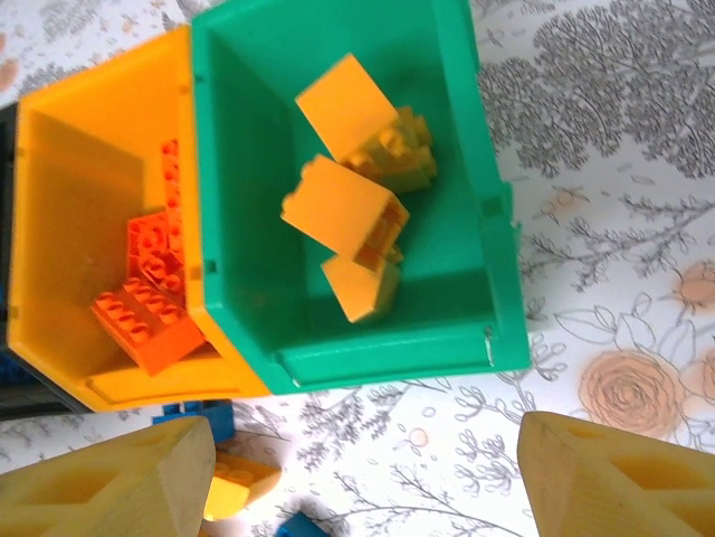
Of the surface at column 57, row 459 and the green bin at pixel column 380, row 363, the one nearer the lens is the surface at column 57, row 459.
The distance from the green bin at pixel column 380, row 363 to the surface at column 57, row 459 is 132 mm.
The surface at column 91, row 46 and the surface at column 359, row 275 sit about 325 mm from each other.
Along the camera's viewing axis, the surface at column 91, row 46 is 353 mm out.
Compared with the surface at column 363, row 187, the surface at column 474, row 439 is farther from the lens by 34 mm.
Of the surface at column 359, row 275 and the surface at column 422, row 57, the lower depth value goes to the surface at column 359, row 275.
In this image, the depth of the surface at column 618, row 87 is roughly 207 mm.
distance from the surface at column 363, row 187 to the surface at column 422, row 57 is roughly 107 mm
